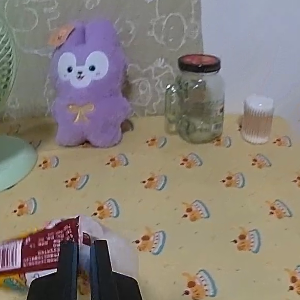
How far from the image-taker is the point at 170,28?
0.560m

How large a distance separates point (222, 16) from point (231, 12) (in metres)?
0.020

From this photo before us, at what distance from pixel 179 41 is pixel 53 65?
0.778 feet

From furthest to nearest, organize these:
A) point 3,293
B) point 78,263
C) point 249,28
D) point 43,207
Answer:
1. point 249,28
2. point 43,207
3. point 3,293
4. point 78,263

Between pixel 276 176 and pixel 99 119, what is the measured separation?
11.79 inches

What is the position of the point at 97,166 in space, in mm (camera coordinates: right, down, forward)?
(-85, 27, 500)

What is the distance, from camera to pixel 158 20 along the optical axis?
1.810 ft

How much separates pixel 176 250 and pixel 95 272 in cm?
27.0

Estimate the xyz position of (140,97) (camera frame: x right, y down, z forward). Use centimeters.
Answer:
(-1.6, -10.6, 62.8)

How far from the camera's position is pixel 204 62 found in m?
0.487

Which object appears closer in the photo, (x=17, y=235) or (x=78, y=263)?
(x=78, y=263)

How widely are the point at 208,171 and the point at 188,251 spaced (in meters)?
0.161

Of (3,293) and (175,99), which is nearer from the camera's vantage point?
(3,293)

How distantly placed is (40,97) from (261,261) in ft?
1.683

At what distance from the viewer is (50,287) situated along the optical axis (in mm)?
84

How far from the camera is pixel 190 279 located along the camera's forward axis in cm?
31.5

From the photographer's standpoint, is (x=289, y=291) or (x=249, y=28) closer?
(x=289, y=291)

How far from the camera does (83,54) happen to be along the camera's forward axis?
0.512m

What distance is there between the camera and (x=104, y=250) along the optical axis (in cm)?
10.9

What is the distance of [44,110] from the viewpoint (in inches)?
24.91

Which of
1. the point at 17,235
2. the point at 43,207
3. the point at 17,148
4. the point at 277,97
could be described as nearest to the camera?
the point at 17,235

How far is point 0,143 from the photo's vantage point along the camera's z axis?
53.0 cm

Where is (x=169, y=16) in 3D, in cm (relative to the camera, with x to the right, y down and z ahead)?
(4.5, -24.6, 54.8)
